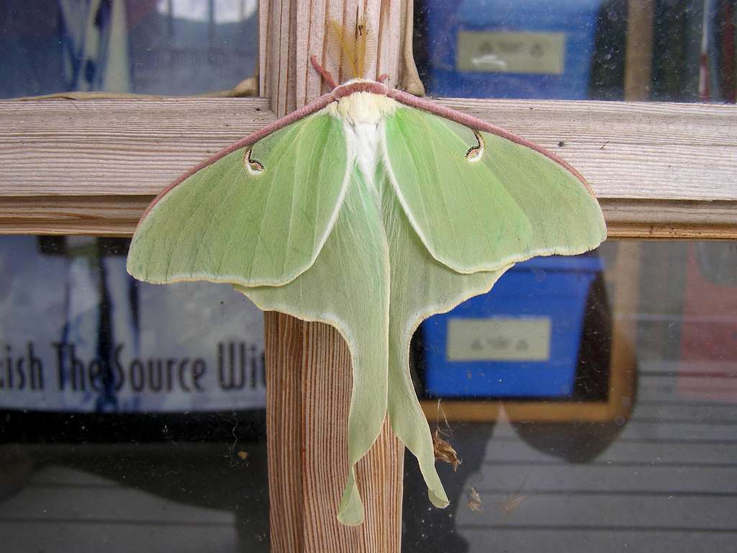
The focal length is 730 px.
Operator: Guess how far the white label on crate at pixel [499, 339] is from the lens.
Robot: Approx. 1.52 m.
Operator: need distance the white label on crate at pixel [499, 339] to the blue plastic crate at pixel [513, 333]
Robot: Approx. 0.03 m.
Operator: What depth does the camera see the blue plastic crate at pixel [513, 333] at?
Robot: Approx. 1.52 m.
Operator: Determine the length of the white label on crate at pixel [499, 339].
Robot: Approx. 0.21 m.
